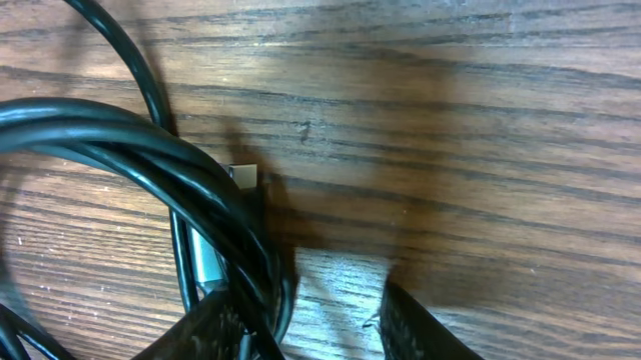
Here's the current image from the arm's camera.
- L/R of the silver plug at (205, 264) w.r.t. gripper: left
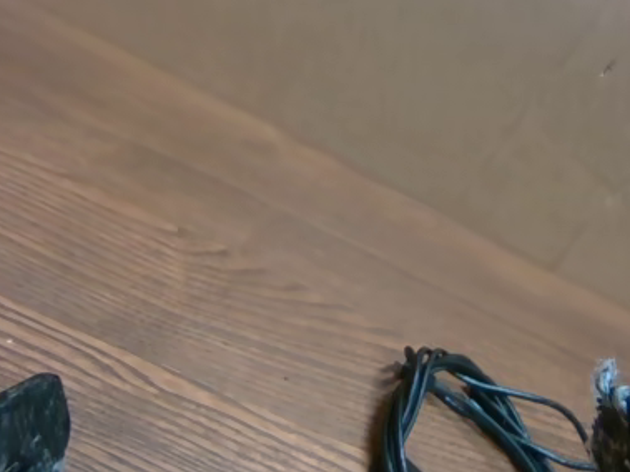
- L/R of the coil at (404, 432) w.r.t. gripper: right
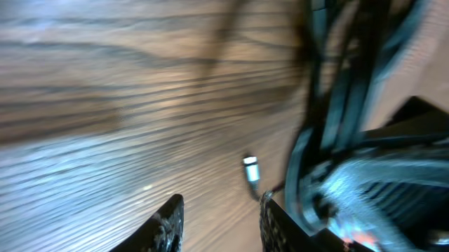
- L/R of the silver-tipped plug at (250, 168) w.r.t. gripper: right
